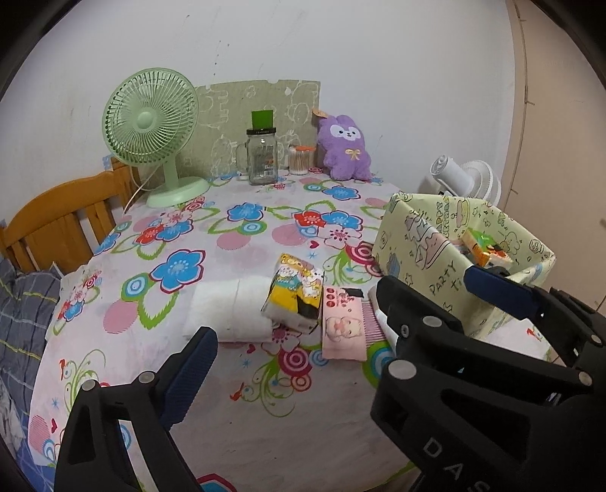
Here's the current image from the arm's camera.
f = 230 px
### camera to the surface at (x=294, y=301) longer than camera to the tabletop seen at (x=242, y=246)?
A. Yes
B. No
B

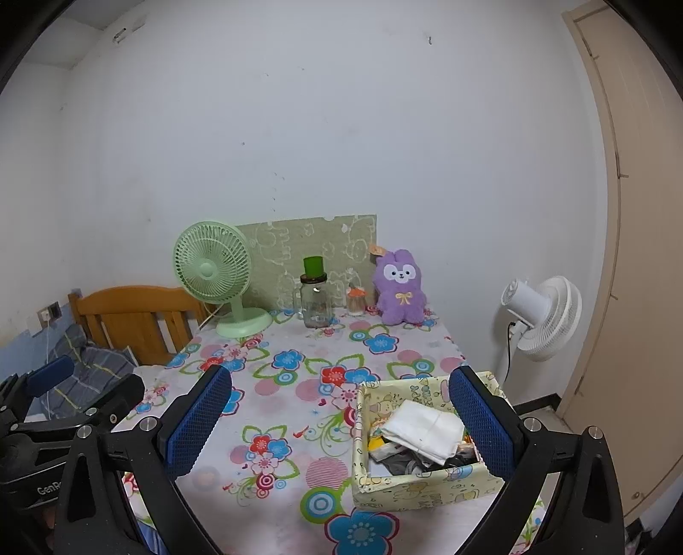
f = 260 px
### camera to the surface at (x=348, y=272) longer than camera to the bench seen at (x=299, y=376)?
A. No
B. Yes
B

